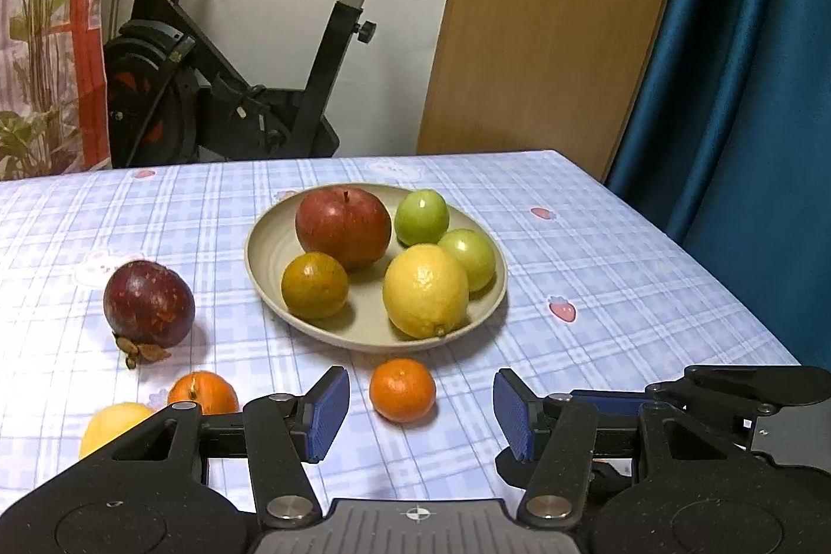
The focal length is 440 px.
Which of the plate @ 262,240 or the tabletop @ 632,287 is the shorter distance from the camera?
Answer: plate
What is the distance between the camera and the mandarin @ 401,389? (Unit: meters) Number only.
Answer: 0.230
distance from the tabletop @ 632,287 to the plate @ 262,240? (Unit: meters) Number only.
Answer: 0.334
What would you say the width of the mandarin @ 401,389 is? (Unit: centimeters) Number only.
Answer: 3.7
